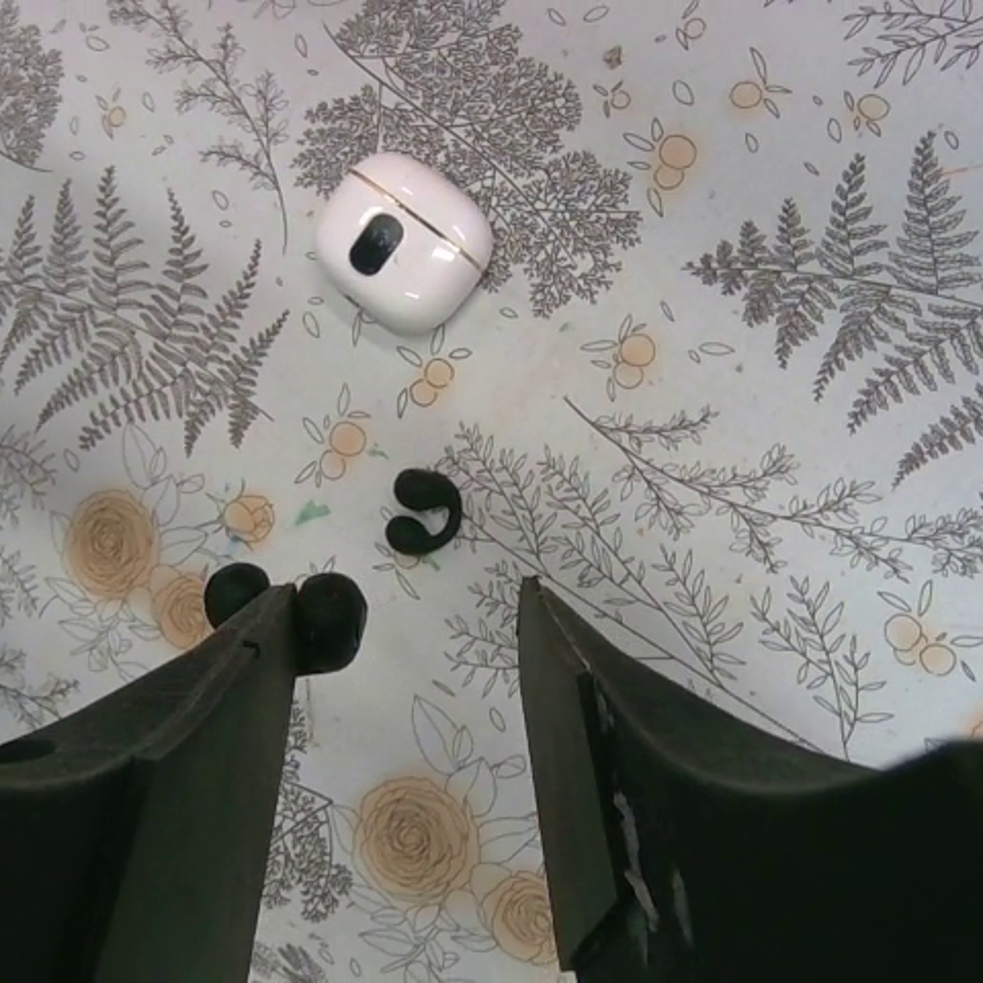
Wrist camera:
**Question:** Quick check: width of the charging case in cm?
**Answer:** 5.2 cm

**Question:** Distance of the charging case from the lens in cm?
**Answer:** 23.6 cm

